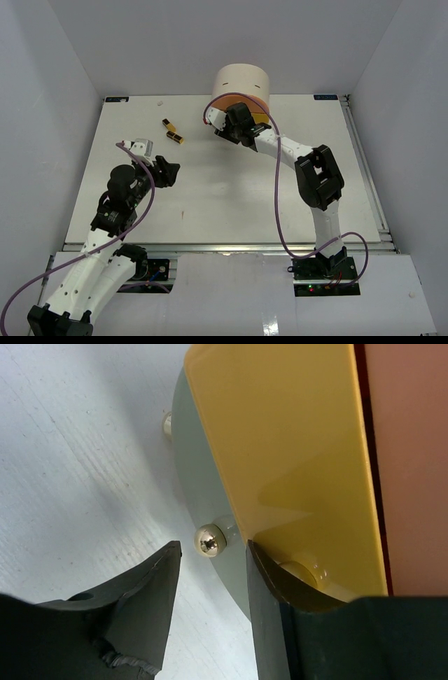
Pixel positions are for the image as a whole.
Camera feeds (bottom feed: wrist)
* **the small gold knob at column 208, row 539 z-depth:** 0.18 metres
